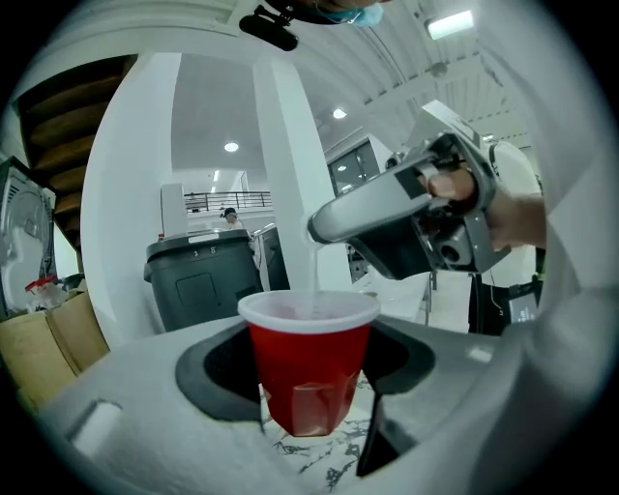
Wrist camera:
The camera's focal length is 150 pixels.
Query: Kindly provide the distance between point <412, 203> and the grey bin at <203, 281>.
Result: around 72.9 centimetres
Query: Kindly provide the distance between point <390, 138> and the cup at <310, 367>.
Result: around 313.3 centimetres
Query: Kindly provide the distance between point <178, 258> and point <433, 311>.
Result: around 250.6 centimetres
